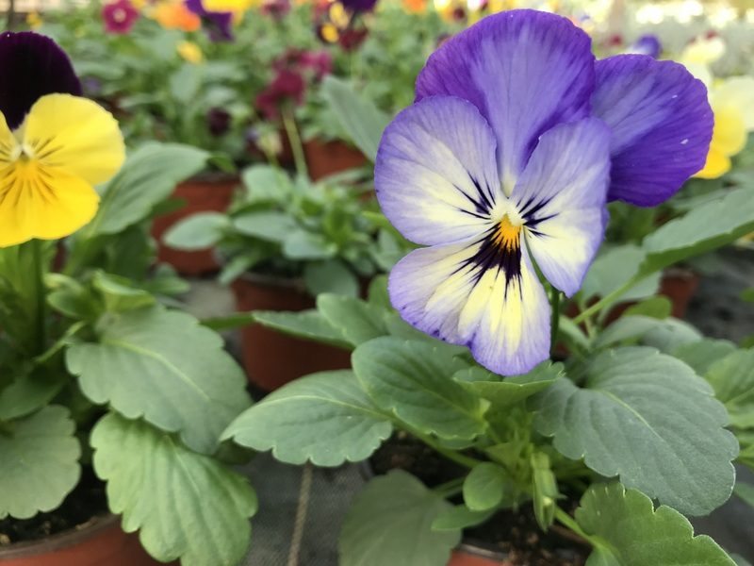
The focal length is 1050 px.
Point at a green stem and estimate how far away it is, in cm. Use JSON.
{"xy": [40, 295], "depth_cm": 25.5}
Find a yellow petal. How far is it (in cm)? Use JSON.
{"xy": [74, 138], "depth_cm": 22.2}
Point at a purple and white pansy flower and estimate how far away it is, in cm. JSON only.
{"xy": [525, 174], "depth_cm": 18.4}
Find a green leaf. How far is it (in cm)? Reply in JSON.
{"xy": [646, 428], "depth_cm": 20.1}
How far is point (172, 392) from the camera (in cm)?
23.8
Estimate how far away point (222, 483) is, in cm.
23.4
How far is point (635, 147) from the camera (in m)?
0.190
